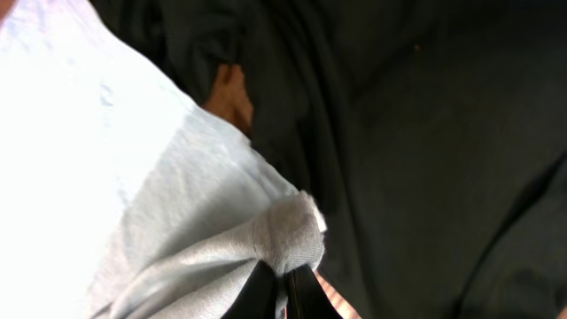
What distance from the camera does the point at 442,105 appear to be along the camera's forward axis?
0.737 ft

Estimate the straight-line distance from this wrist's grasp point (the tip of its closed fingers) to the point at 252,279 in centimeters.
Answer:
2.6

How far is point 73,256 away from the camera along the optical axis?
280 mm

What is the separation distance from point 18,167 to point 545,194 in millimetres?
462

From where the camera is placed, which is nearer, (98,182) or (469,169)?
(469,169)

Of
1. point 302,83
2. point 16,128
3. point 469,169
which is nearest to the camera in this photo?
point 302,83

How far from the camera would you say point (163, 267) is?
9.82 inches

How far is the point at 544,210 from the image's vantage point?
22.5 centimetres

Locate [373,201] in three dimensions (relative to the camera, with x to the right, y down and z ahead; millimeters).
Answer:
(76, 36, 237)

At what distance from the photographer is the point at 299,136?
22.3 cm

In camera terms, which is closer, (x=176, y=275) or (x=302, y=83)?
(x=302, y=83)

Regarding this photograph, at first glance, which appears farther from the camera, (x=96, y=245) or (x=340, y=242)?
(x=96, y=245)

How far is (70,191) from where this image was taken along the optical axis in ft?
0.884

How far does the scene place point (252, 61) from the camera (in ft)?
0.668

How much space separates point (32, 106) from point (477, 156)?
15.22 inches

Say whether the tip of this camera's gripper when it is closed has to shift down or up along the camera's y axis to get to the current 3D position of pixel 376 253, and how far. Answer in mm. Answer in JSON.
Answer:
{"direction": "down", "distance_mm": 46}

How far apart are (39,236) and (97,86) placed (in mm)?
163

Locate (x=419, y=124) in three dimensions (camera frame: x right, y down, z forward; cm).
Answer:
(11.1, -2.7, 22.8)

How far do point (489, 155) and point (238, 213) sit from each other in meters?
0.212

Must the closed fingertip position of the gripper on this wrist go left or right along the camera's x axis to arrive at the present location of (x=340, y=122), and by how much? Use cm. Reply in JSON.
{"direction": "right", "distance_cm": 4.5}

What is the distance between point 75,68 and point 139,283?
0.199 metres

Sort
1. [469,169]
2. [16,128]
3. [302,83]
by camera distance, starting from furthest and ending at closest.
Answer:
1. [16,128]
2. [469,169]
3. [302,83]

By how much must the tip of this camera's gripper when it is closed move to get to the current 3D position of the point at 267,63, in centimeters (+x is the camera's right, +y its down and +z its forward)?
(-0.9, -10.0, 10.3)

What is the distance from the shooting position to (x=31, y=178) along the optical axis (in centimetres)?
27.1

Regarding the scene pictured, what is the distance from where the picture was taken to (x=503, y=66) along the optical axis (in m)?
0.216

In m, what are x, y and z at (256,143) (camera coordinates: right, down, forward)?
(-0.019, -0.012, 0.226)

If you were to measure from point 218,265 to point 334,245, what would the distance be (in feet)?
0.315
